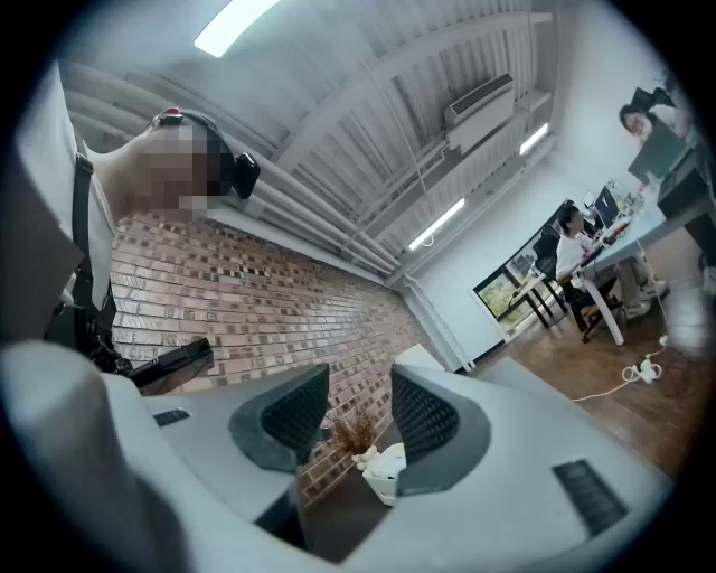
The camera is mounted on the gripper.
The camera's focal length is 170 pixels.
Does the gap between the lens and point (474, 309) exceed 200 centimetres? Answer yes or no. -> Yes.
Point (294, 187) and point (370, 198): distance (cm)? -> 128 centimetres.
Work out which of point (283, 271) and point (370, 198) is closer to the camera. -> Point (283, 271).
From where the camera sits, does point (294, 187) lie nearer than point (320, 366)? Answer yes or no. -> No.
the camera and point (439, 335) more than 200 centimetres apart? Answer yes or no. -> Yes.
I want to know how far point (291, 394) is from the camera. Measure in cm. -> 7 centimetres.
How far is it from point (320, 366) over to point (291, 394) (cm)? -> 3 centimetres.
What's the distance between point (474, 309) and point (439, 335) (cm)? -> 86 centimetres.
